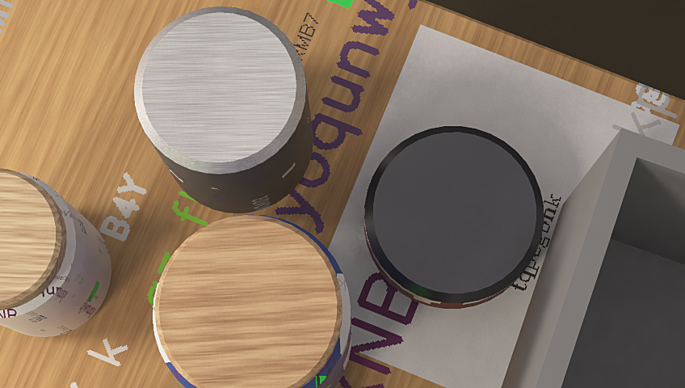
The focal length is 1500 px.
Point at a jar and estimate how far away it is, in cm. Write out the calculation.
Pixel: (253, 308)
Edge pixels: (153, 301), (349, 301)
Span in the image = 349 - 153 = 196 px
Real span ≈ 7.9 cm
Distance = focal length * real span / span in the image = 1500 * 7.9 / 196 = 60.5 cm
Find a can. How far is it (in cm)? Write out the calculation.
Pixel: (226, 108)
Edge pixels: (158, 154), (301, 62)
Span in the image = sqrt((301 - 158)^2 + (154 - 62)^2) = 170 px
Real span ≈ 7.3 cm
Distance = focal length * real span / span in the image = 1500 * 7.3 / 170 = 64.4 cm
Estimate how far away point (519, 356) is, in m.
0.680
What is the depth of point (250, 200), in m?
0.709
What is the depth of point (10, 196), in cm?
62.4
